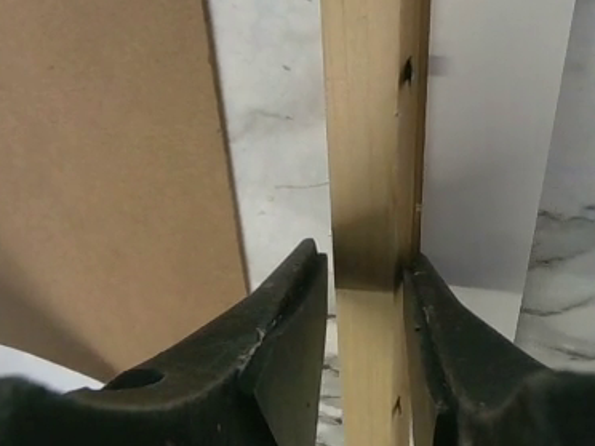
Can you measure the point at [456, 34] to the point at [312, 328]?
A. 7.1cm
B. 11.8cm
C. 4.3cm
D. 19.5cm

A

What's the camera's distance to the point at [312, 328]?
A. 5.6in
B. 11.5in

A

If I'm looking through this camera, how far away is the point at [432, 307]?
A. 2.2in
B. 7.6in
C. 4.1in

C

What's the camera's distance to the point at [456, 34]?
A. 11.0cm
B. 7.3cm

A

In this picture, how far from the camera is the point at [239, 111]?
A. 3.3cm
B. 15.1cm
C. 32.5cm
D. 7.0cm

B

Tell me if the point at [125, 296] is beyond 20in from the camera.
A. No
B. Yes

A

